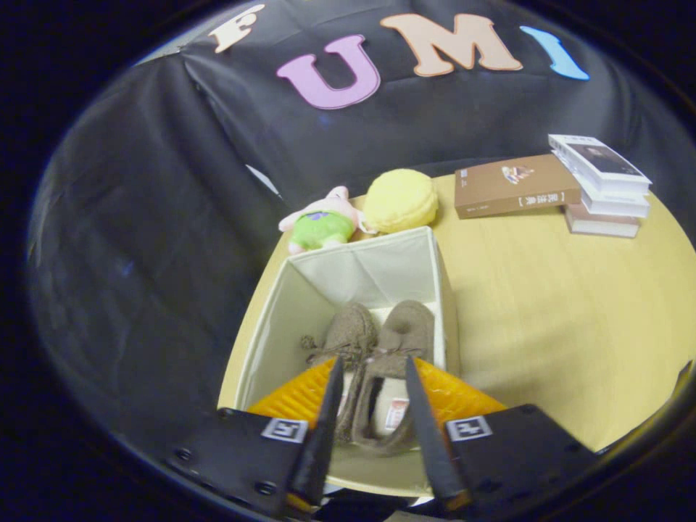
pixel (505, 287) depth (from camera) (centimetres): 32.0
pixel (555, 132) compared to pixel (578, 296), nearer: pixel (578, 296)
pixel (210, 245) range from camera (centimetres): 65.3
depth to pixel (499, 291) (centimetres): 32.3
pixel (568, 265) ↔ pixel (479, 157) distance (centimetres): 56.8
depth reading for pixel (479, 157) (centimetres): 64.9
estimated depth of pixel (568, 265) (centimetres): 27.1
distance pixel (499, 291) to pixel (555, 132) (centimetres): 70.4
